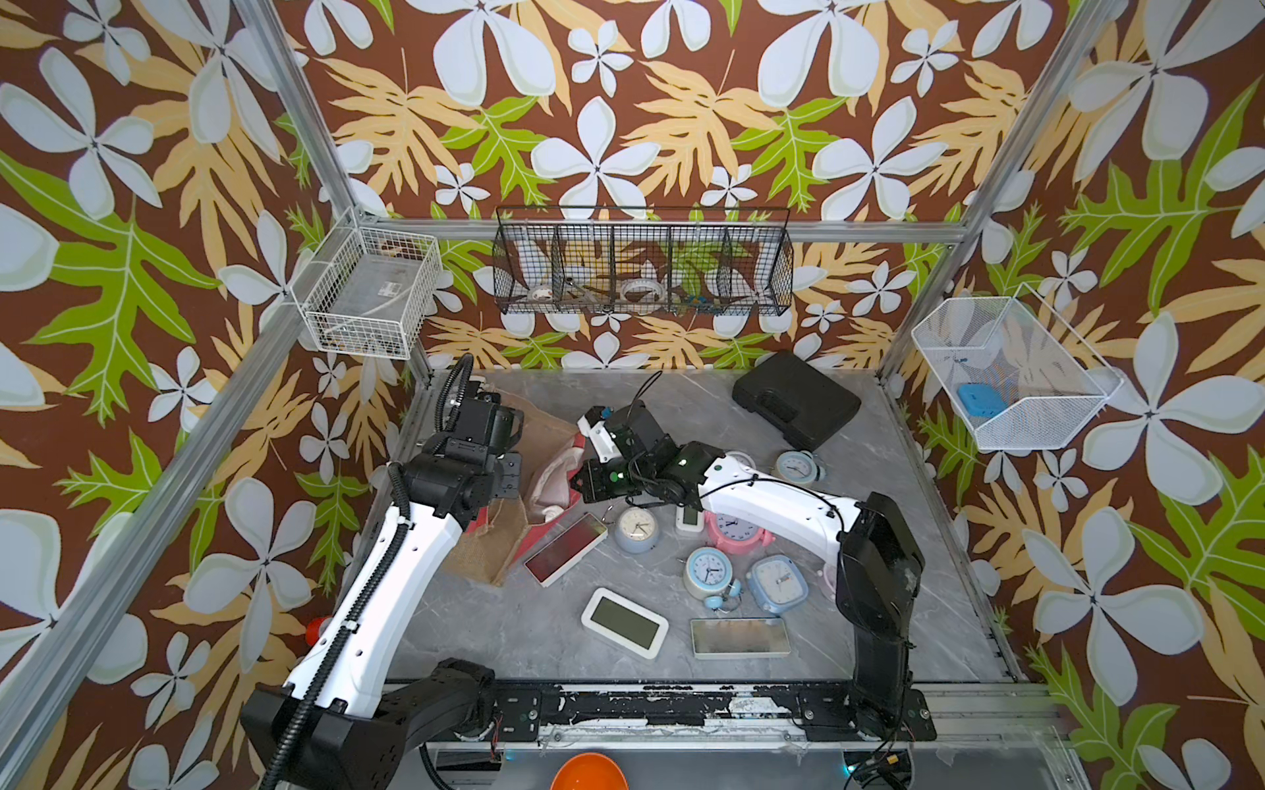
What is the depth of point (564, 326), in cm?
116.3
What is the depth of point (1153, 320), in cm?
61.1
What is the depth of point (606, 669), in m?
0.800
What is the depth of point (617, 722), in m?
0.756
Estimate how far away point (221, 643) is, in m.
0.639
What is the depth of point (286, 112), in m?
0.771
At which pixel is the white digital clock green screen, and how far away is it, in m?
(631, 627), 0.799 m
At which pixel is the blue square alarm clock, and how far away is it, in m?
(777, 585), 0.857 m
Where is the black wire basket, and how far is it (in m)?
(739, 260), 0.983 m
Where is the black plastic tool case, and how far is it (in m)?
(801, 403), 1.090 m
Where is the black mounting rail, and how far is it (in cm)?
(518, 712), 75.2 cm
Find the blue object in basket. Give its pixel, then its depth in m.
(982, 400), 0.819 m
